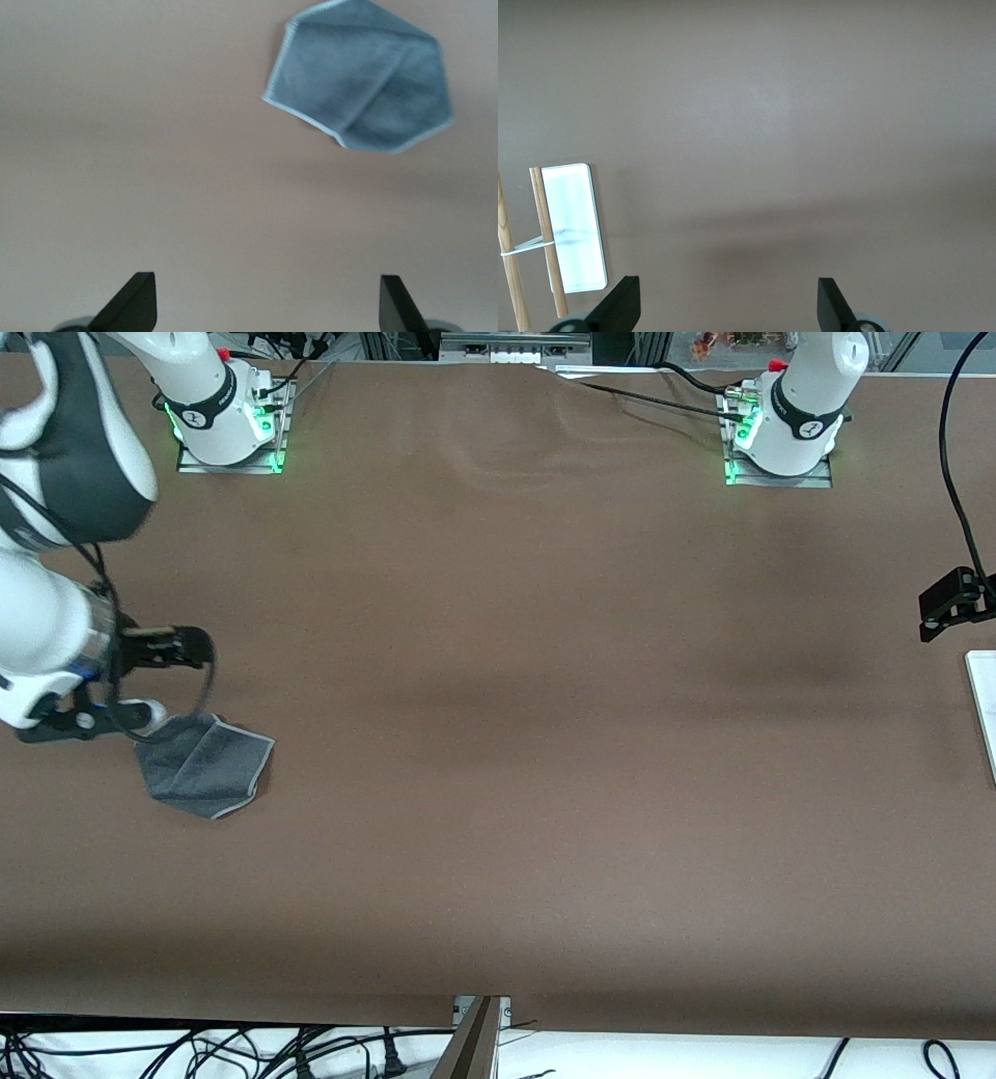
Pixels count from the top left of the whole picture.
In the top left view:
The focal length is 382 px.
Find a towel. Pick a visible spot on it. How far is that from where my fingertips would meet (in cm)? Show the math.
Where the fingertips would meet: pixel (271, 282), depth ≈ 16.4 cm
Towel: pixel (359, 88), depth ≈ 42.7 cm
Ahead = object depth − fingertip depth = 42.7 − 16.4 = 26.3 cm
Right of the fingertips ≈ 8.0 cm
Down from the fingertips ≈ -12.1 cm
Distance = √(ahead² + right² + down²) = √(26.3² + 8.0² + (-12.1)²) = 30.0 cm
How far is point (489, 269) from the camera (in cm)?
52.5
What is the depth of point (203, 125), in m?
0.450
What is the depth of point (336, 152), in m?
0.464
